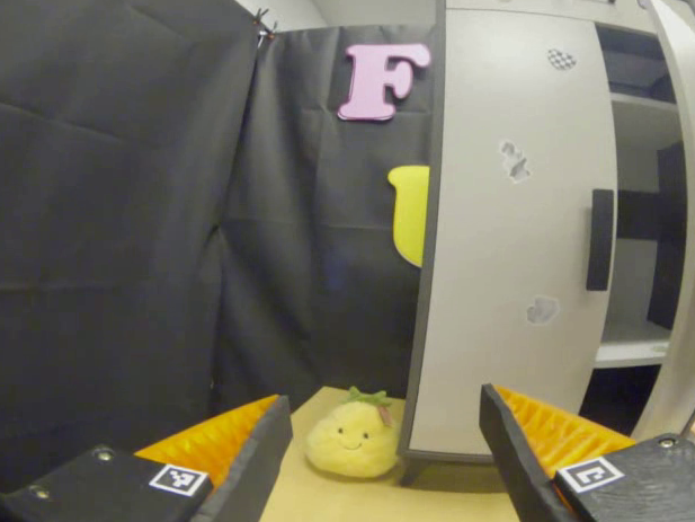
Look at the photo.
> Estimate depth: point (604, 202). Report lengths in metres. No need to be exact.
Roughly 0.37 metres.
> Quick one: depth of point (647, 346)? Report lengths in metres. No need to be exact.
Roughly 0.46 metres.
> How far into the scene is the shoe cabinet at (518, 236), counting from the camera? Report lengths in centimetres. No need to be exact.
Roughly 44 centimetres.
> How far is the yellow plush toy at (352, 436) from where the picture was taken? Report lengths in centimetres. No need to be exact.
Roughly 63 centimetres.
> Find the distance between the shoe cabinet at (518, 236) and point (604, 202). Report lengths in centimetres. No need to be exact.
Roughly 13 centimetres.
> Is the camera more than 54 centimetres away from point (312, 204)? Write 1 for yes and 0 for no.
1
